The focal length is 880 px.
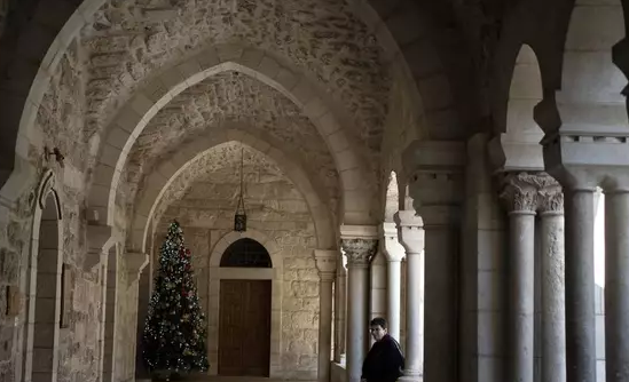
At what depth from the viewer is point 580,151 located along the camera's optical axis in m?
3.62

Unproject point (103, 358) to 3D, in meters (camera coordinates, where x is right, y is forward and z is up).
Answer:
(-2.36, 9.83, -1.88)

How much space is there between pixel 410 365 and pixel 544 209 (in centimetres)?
309

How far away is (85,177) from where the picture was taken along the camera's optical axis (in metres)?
8.13

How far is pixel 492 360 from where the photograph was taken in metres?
4.65

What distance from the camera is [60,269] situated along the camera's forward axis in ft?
23.2

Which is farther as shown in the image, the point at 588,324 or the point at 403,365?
the point at 403,365

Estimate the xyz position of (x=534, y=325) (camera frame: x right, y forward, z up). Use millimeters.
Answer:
(1167, 4664, -714)

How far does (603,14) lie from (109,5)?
448 centimetres

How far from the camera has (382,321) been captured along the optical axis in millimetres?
7208

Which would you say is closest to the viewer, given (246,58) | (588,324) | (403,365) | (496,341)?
(588,324)

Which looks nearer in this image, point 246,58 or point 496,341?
point 496,341

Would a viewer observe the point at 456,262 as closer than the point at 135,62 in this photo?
Yes

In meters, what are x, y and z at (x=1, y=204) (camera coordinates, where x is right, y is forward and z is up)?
(-1.75, 4.93, -0.07)

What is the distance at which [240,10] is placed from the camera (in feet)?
25.5

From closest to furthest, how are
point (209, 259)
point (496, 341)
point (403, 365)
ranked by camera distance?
point (496, 341)
point (403, 365)
point (209, 259)

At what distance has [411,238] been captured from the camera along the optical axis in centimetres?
732

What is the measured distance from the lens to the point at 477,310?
15.4ft

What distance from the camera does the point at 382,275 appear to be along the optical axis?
9007 mm

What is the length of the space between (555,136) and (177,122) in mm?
7263

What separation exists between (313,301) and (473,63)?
31.2ft

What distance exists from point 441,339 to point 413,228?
90.2 inches

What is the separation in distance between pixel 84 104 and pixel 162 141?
114 inches
